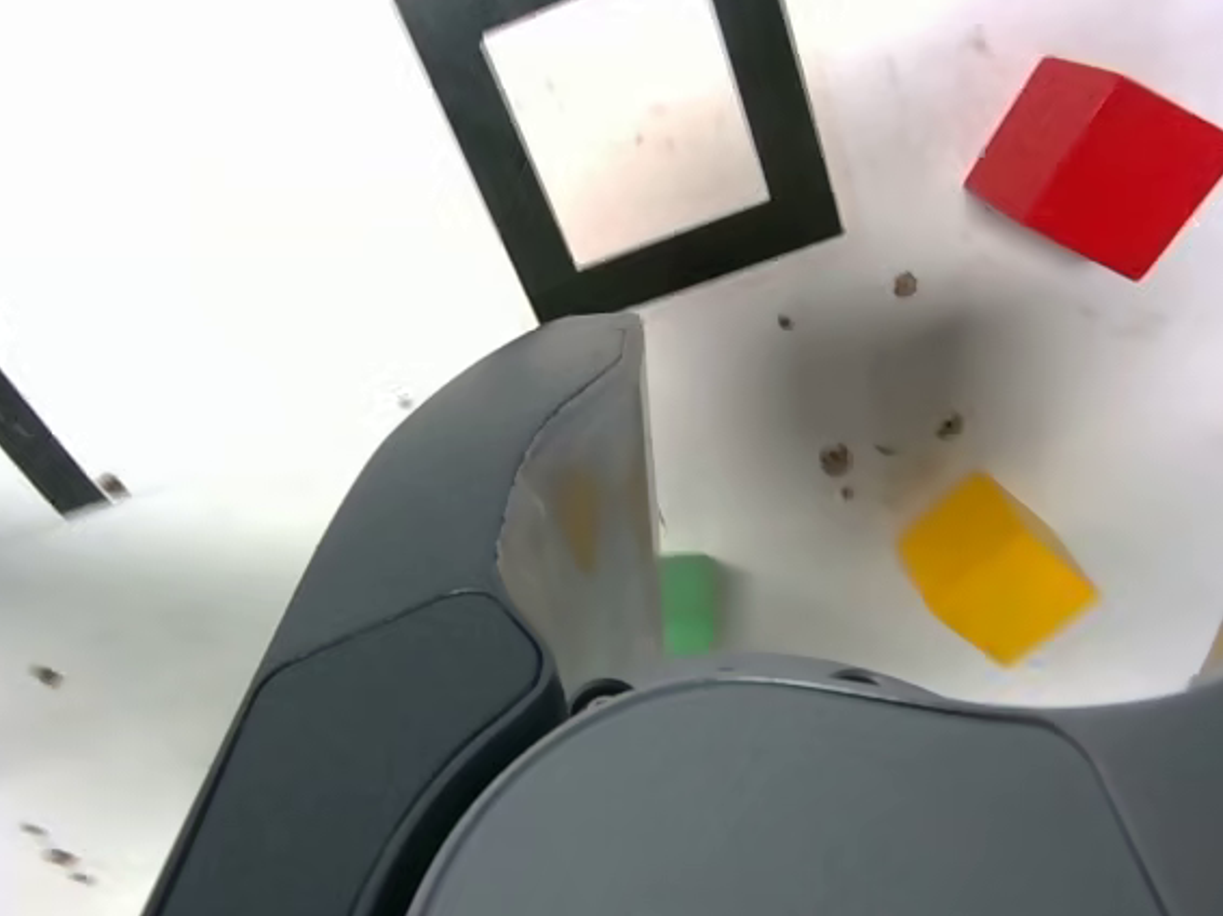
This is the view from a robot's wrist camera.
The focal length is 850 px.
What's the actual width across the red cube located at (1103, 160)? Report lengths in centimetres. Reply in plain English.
The red cube located at (1103, 160) is roughly 5.5 centimetres across.
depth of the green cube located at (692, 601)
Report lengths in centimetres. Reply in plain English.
Measured from the camera, the green cube located at (692, 601) is 29.4 centimetres away.
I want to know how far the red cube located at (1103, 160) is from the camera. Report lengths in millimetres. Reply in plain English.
The estimated depth of the red cube located at (1103, 160) from the camera is 205 millimetres.
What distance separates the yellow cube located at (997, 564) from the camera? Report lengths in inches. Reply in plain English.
From the lens, the yellow cube located at (997, 564) is about 10.6 inches away.
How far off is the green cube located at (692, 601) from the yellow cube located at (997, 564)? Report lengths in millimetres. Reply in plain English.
A straight line from the yellow cube located at (997, 564) to the green cube located at (692, 601) would be 100 millimetres long.
